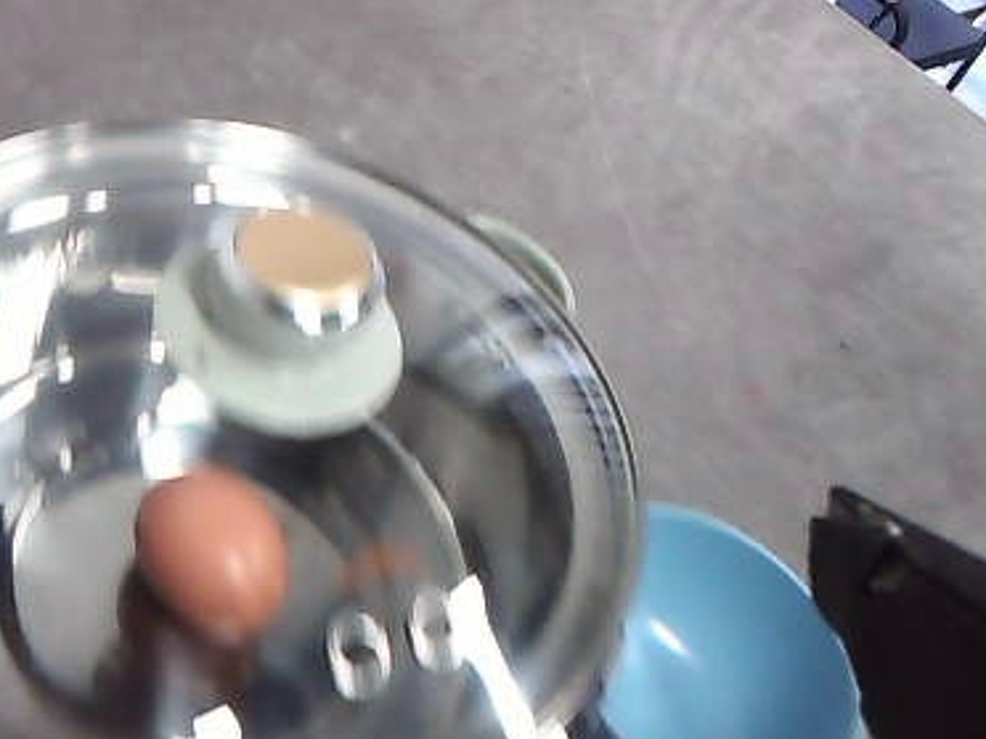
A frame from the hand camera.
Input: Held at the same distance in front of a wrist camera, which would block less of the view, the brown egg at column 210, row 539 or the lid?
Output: the brown egg
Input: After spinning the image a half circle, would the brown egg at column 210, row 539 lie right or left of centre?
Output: right
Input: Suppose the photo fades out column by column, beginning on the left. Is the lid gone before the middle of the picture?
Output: yes
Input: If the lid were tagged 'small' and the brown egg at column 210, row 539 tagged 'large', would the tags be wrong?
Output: yes
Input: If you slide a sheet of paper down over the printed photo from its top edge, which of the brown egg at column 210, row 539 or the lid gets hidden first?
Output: the lid
